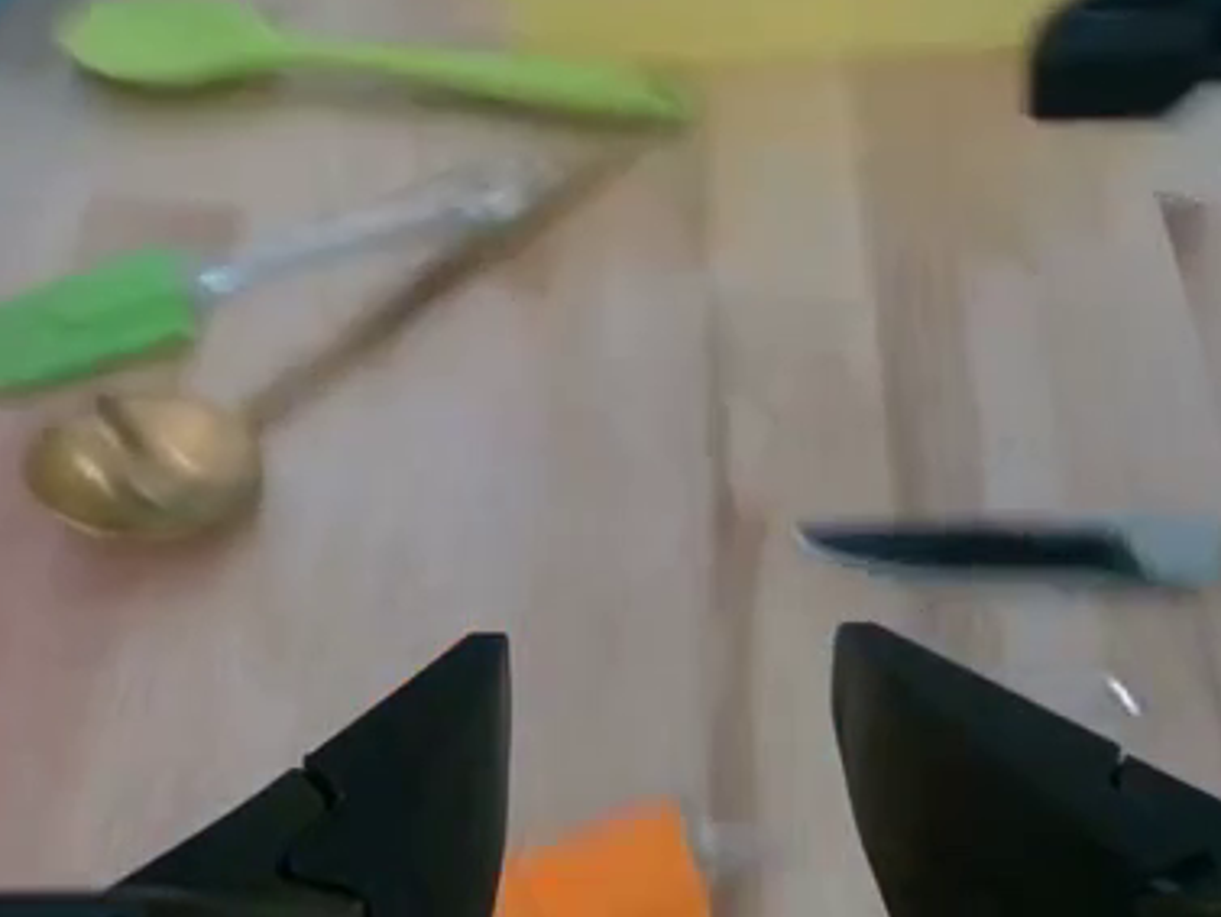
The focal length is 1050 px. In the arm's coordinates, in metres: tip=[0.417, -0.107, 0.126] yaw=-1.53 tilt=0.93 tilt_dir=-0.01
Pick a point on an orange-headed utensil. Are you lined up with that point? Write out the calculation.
Orange-headed utensil: at (607, 899)
Where the gripper would land, going straight down: (574, 910)
Error right in the image ≈ 0.007 m
Error up in the image ≈ 0.002 m
Image right, in the arm's axes = (cos(yaw), sin(yaw)) = (cos(-1.53), sin(-1.53)) = (0.041, -0.999)
Image up, in the arm's axes = (-sin(yaw), cos(yaw)) = (0.999, 0.041)
Move = error right × image right + error up × image up = 0.007 × (0.041, -0.999) + 0.002 × (0.999, 0.041) = (0.002, -0.007) m
New position = tip + move = (0.417, -0.107) + (0.002, -0.007) = (0.419, -0.114) m
Distance to move = √(0.002² + (-0.007)²) = 0.007 m
Lined up (within 0.02 m)? 0.007 < 0.02, so yes
